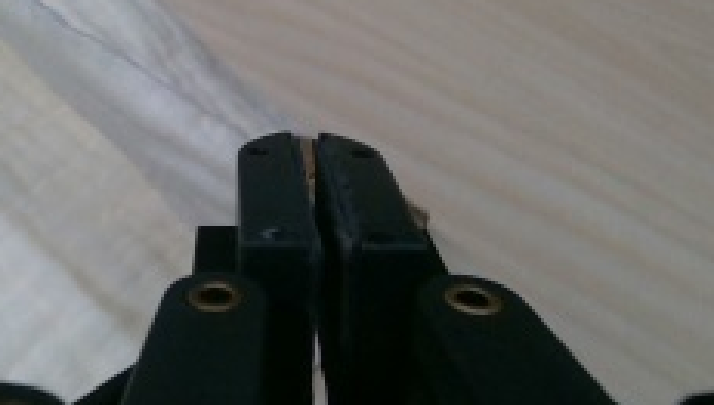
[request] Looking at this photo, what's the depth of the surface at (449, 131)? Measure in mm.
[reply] 202 mm.
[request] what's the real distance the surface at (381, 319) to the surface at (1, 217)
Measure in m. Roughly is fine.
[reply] 0.13 m.
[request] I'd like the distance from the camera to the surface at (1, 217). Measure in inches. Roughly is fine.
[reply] 7 in.
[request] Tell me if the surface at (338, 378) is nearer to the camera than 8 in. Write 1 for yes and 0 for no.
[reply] 1
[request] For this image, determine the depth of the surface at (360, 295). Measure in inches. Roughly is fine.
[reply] 3 in.
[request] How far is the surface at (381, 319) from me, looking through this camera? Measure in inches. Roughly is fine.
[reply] 3 in.
